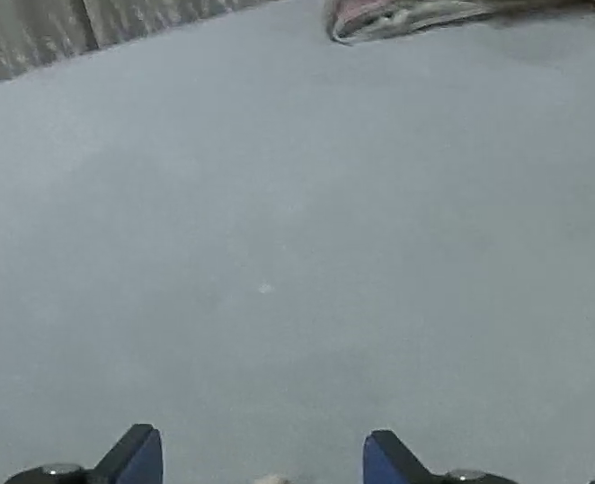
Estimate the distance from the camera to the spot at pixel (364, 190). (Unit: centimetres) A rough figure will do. About 42 cm from the camera.
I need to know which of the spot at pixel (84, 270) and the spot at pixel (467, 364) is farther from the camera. That would be the spot at pixel (84, 270).
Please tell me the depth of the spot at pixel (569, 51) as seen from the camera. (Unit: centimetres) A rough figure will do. Depth: 59 cm.
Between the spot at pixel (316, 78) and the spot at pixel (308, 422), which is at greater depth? The more distant is the spot at pixel (316, 78).
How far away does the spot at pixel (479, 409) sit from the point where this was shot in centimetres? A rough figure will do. It's about 23 cm away.
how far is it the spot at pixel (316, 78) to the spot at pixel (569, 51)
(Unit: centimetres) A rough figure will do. Roughly 26 cm in a straight line.
